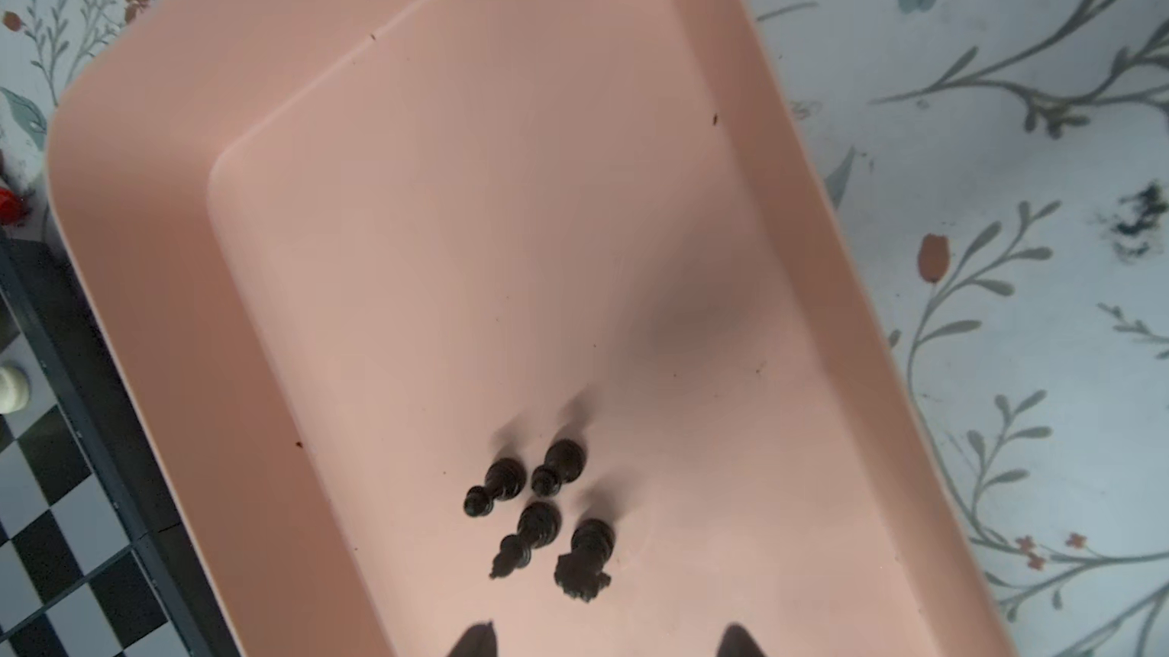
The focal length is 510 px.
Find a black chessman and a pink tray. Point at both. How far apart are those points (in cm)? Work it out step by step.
Black chessman: pixel (539, 521), depth ~ 15.4 cm
Pink tray: pixel (437, 191), depth ~ 15.9 cm
Offset across the image ~ 10.0 cm
Depth offset = 15.9 - 15.4 = 0.5 cm
Total distance = sqrt(offset across the image**2 + depth offset**2) = sqrt(10.0**2 + 0.5**2) = 10.0 cm
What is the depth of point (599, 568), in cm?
14.2
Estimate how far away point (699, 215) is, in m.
0.14
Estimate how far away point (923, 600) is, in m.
0.14
